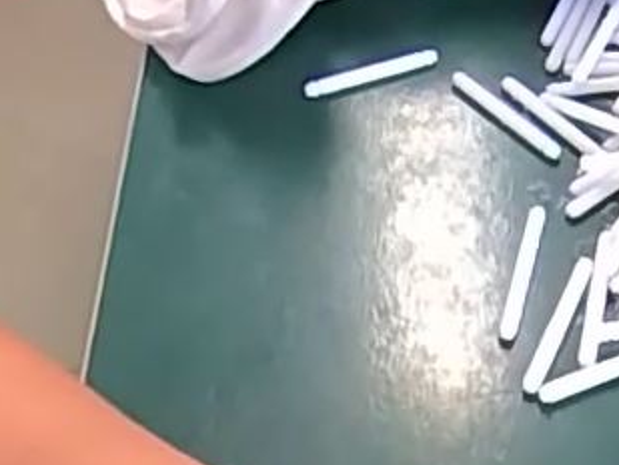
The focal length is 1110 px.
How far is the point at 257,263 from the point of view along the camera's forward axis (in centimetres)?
42.0

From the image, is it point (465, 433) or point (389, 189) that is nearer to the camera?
point (465, 433)

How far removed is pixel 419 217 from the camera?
0.42 meters

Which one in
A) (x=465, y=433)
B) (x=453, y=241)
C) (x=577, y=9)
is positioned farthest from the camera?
(x=577, y=9)

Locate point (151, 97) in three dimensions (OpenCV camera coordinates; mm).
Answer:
(-62, -55, 462)

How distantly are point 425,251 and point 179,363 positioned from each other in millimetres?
95

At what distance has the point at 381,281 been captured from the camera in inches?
16.10

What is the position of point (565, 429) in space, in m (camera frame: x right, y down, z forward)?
(0.086, 0.066, 0.370)

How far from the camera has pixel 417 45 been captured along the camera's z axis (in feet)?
1.55

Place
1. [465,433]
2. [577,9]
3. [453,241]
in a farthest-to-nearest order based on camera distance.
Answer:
1. [577,9]
2. [453,241]
3. [465,433]

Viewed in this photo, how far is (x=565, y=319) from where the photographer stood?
1.284 feet

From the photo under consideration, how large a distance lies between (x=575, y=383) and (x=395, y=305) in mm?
69

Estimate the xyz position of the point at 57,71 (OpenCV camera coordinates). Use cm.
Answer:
(-34.4, -22.7, 161.8)

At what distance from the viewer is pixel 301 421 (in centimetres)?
37.7

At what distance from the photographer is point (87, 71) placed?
1.61 metres

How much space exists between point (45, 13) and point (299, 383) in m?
1.31

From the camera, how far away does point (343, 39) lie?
483mm

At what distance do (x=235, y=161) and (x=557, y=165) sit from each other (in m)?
0.13

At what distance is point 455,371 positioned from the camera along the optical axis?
1.254ft

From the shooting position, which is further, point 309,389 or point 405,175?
point 405,175

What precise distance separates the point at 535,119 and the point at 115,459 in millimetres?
235

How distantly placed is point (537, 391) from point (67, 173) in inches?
53.14

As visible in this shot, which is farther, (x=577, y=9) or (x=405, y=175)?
(x=577, y=9)
